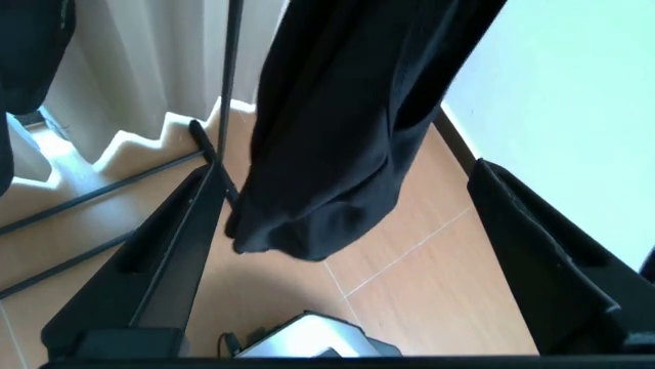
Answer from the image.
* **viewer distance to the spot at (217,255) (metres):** 1.06
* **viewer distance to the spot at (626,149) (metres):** 1.02
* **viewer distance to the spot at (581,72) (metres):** 1.04
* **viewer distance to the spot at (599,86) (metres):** 1.02
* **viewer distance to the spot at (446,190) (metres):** 1.46
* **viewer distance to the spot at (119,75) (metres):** 0.80
